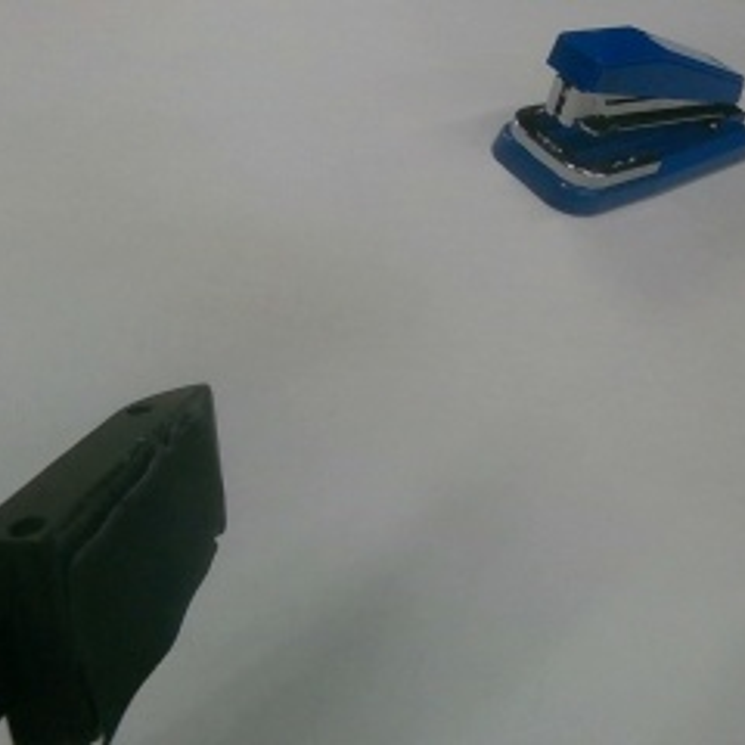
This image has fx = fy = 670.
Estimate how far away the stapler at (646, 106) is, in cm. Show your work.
Actual span ≈ 7.7 cm
Endpoints: (582, 212), (682, 48)
Apparent span = sqrt((682 - 582)^2 + (212 - 48)^2) = 192 px
Depth = focal length * actual span / apparent span = 670 * 7.7 / 192 = 26.9 cm
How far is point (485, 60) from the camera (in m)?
0.341
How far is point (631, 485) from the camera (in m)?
0.183
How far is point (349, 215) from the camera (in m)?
0.235
